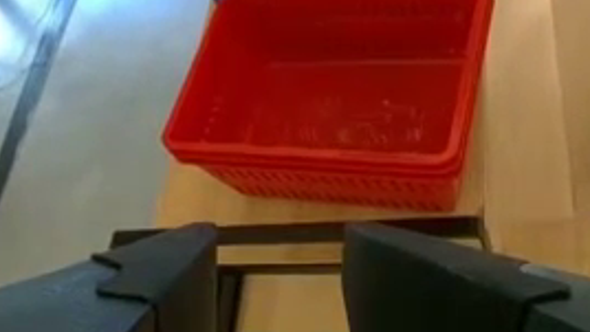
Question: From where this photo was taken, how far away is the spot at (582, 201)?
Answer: Maybe 51.9 cm.

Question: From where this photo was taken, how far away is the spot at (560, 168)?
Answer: Maybe 53.8 cm.

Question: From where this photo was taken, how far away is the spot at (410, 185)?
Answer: Maybe 33.9 cm.

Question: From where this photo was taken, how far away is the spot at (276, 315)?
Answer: Maybe 54.5 cm.

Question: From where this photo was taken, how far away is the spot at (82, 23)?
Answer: Maybe 235.1 cm.

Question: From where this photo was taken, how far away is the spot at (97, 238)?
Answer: Maybe 177.1 cm.

